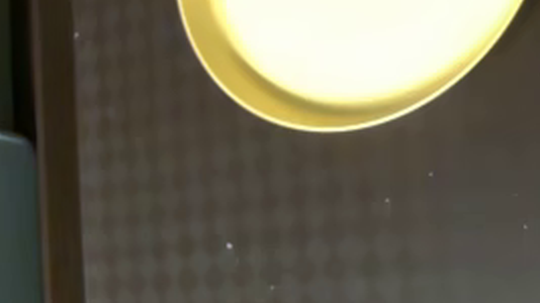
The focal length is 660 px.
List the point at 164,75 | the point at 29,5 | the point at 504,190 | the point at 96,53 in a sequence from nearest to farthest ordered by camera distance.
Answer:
the point at 504,190 < the point at 164,75 < the point at 96,53 < the point at 29,5

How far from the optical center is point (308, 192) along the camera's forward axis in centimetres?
31.3

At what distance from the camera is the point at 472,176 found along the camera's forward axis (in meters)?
0.266

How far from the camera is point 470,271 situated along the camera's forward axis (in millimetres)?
262

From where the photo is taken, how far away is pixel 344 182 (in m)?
0.302

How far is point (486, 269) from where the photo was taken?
25.8cm

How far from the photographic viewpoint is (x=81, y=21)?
0.412 meters

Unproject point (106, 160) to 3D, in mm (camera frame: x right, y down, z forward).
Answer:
(-87, 6, 391)

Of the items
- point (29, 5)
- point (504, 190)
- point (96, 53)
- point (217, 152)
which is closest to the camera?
point (504, 190)

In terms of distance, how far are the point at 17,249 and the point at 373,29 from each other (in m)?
0.244

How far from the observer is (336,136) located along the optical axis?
0.307m

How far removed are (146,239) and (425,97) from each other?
6.98 inches

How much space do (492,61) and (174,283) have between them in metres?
0.198

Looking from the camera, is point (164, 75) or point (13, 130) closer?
point (164, 75)

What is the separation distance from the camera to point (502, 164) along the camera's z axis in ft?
0.850

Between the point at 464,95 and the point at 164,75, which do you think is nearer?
the point at 464,95

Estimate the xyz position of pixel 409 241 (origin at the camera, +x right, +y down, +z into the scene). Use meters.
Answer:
(0.061, 0.039, 0.280)

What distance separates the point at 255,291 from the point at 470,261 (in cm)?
11.1

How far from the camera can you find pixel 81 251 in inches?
15.60

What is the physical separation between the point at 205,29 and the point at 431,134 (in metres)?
0.127

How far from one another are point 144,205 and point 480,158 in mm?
188

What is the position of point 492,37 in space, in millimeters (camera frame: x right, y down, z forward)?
(89, -46, 255)

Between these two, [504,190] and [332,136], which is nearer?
[504,190]
